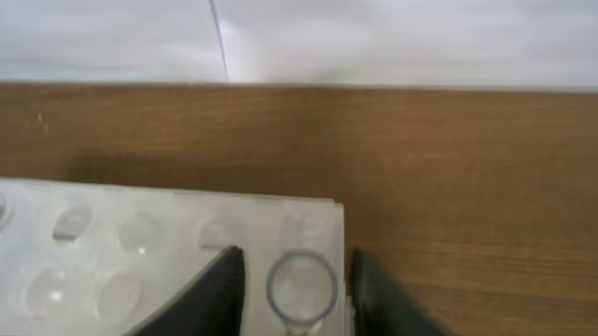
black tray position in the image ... Not in the image
pixel of the white test tube rack ... <132, 253>
estimated depth of the surface at <58, 128> (inches) ... 9.7
